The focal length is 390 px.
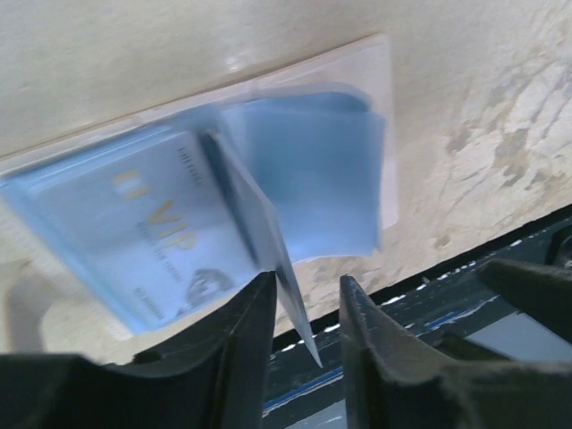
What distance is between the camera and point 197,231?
0.548 feet

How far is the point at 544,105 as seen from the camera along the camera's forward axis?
209 millimetres

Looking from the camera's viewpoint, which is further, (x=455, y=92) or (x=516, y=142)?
(x=516, y=142)

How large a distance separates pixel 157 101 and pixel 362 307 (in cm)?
9.9

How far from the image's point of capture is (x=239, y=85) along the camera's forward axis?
14.4cm

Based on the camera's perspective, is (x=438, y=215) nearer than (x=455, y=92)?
No

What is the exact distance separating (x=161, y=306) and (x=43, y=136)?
8.8cm

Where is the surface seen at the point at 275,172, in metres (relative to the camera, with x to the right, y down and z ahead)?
(-0.004, -0.018, 0.165)

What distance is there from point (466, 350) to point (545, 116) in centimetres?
17.5

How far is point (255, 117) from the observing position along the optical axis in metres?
0.15

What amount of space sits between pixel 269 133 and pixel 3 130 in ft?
0.28

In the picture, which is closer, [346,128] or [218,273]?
[346,128]

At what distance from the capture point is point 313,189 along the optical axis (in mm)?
174

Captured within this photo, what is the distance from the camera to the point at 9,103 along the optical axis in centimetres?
12.6

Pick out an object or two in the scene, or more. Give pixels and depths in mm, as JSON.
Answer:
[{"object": "pale cover", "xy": [372, 63], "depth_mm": 155}, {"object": "pale blue credit card", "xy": [143, 233], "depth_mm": 159}]

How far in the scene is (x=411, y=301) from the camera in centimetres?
28.5

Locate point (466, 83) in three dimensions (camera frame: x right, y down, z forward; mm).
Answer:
(89, -64, 180)

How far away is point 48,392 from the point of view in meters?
0.03
